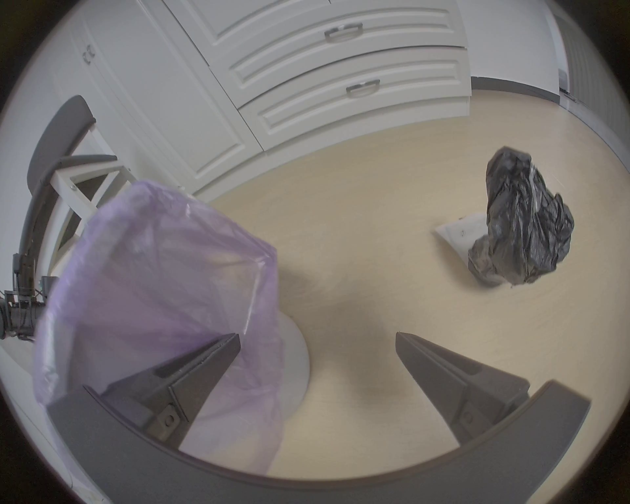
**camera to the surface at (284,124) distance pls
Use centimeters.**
48.5 cm.

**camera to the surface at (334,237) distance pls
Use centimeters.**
30.8 cm.

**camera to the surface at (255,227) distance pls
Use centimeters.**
43.7 cm.

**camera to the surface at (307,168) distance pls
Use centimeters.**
51.9 cm.

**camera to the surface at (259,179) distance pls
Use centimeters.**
63.6 cm.

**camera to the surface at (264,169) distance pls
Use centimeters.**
63.9 cm.

